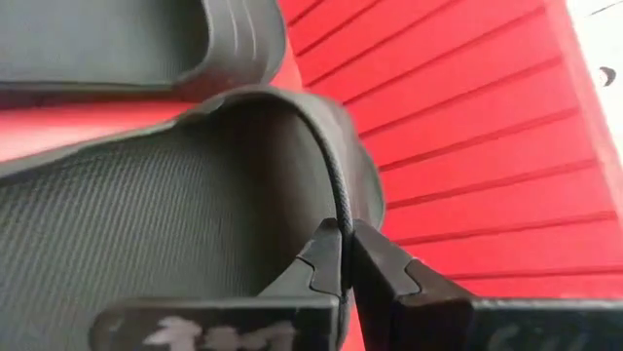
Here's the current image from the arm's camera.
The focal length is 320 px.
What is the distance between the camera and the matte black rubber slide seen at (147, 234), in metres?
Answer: The matte black rubber slide seen at (147, 234) sits about 0.129 metres away.
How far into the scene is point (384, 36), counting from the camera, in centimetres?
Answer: I'd say 25.6 centimetres.
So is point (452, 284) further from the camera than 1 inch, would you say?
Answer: Yes.
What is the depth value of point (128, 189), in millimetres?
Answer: Estimated at 122 millimetres.
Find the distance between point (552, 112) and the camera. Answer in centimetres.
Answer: About 19.8 centimetres.
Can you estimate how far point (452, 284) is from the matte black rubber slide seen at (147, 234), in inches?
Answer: About 4.6 inches.
